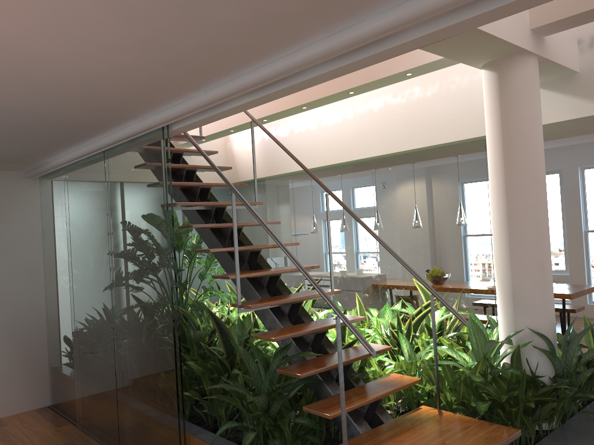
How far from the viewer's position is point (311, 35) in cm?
198

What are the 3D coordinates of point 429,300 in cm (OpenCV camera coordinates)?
(106, 62, 410)

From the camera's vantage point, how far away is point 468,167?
4339mm

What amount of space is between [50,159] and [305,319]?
2.76m

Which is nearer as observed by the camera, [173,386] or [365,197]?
[173,386]

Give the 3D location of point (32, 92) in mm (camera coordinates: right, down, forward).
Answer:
(-1286, -631, 2504)

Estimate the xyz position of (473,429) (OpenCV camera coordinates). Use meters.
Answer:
(0.90, 1.06, 2.63)

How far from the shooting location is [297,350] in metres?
3.05

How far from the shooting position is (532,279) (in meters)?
3.05

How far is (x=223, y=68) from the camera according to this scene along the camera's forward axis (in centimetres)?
231

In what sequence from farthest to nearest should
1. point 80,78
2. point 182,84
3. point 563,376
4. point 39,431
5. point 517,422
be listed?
point 39,431
point 563,376
point 517,422
point 182,84
point 80,78

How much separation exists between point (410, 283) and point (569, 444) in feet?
7.18

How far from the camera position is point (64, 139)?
365cm

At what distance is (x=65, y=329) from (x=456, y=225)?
364 centimetres

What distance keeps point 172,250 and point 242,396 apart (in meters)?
0.99

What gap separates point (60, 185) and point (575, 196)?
7.29m

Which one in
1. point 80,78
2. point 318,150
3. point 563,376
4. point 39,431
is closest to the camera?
point 80,78

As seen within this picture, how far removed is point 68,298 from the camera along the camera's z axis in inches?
183

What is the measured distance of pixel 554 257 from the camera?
329 inches

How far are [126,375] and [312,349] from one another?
143 cm

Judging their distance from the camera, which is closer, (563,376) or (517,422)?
(517,422)

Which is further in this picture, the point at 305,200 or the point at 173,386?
the point at 305,200

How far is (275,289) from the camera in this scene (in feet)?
11.4
